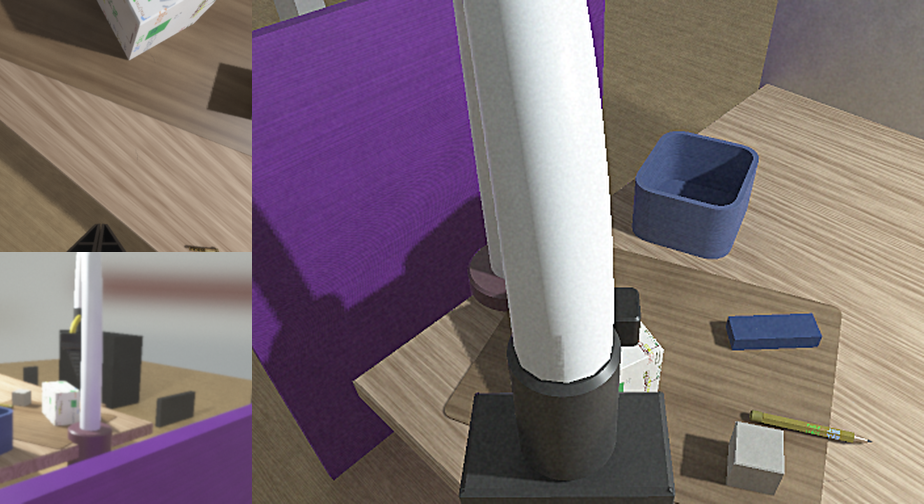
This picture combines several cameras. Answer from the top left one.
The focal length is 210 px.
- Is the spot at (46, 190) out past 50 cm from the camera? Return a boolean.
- True
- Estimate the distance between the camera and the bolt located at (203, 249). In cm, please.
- ~18.5 cm.
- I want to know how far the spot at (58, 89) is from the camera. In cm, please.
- ~16.6 cm.
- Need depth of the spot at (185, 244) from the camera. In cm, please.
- ~18.7 cm.
